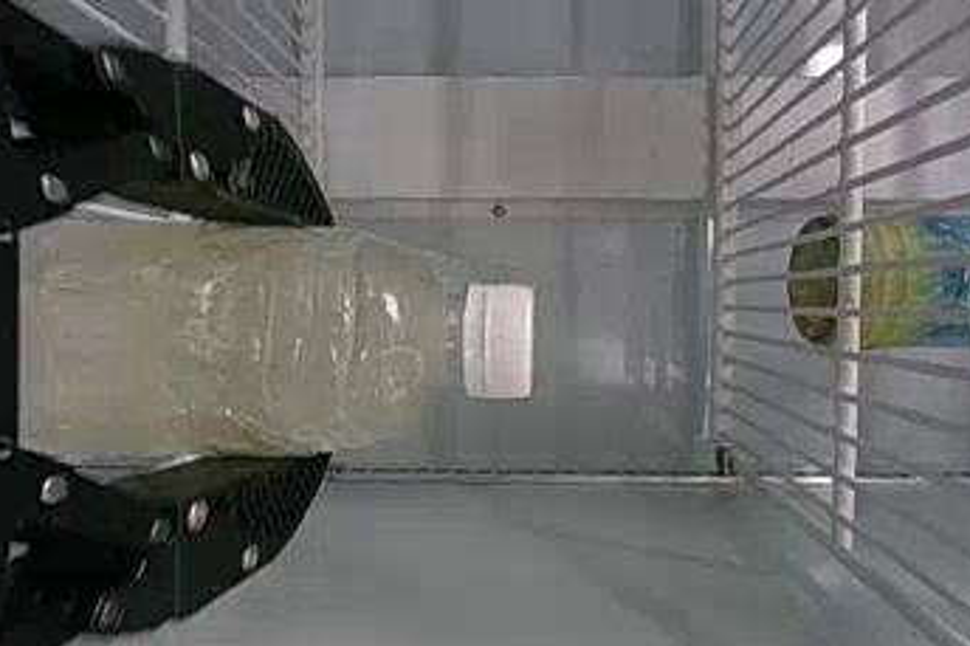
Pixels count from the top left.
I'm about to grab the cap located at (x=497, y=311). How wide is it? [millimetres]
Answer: 17 mm
